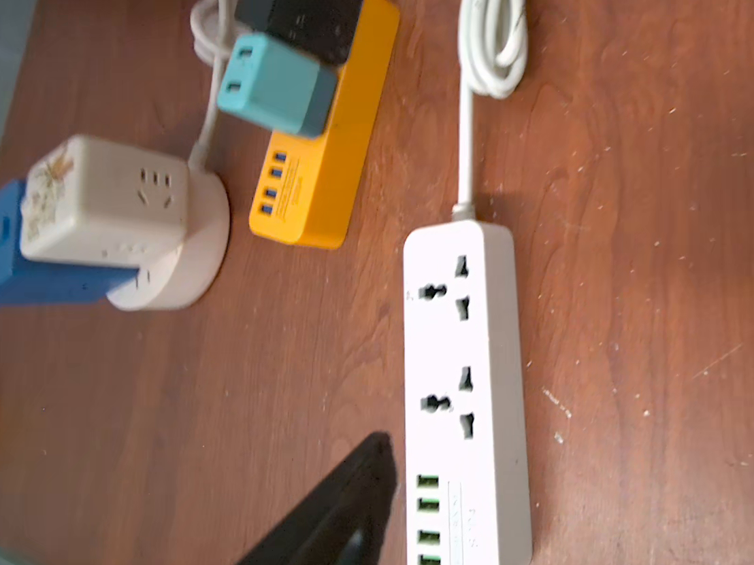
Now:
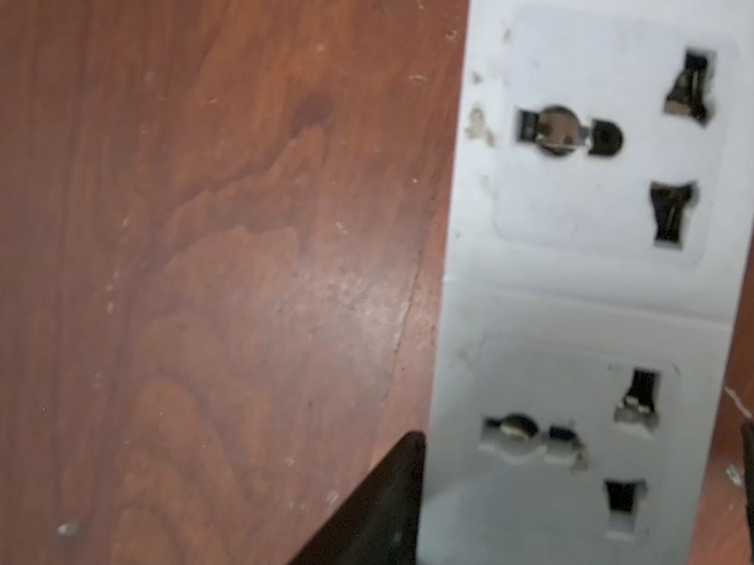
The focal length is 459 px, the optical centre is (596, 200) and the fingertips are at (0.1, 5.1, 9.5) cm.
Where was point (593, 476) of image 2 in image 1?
[456, 413]
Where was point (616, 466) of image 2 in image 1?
[463, 408]
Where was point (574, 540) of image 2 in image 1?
[454, 445]
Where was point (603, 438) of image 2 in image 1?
[457, 398]
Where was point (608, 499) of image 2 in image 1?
[462, 424]
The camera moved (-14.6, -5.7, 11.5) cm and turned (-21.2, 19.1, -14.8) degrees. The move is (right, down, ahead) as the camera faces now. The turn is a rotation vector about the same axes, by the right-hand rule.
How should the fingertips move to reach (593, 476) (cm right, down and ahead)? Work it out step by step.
Match in image 1: (456, 413)
Lens distortion: small
With the camera's turn undone = (456, 413) rotated by (21.2, -19.1, 14.8) degrees = (249, 184)
Parallax in x = 249 - 593 = -344 px
Pixels from centre = 249 - 596 = -347 px
Depth = (focal length * move right - pixels from centre * move ahead) / parallax = (459 * (-14.6) - (-347) * 11.5) / (-344) = (-6701.4 - (-3990.5)) / (-344) = -2710.9 / (-344) = 7.9 cm
Right of the camera: about 0.0 cm
Down from the camera: about 4.4 cm
From the fingertips = (right, down, depth) - fingertips = (0.0, 4.4, 7.9) - (0.1, 5.1, 9.5) = (-0.1, -0.7, -1.6) cm
Would the fingertips close on that exact spot? maybe
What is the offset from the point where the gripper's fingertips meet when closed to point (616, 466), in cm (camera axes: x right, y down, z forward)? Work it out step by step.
Match in image 1: (463, 408)
Lens distortion: small
With the camera's turn undone = (463, 408) rotated by (21.2, -19.1, 14.8) degrees = (258, 181)
Parallax in x = 258 - 616 = -358 px
Pixels from centre = 258 - 596 = -338 px
Depth = (focal length * move right - pixels from centre * move ahead) / parallax = (459 * (-14.6) - (-338) * 11.5) / (-358) = (-6701.4 - (-3887)) / (-358) = -2814.4 / (-358) = 7.9 cm
Right of the camera: about 0.4 cm
Down from the camera: about 4.3 cm
From the fingertips = (right, down, depth) - fingertips = (0.4, 4.3, 7.9) - (0.1, 5.1, 9.5) = (0.3, -0.8, -1.6) cm
Would the fingertips close on that exact spot? maybe
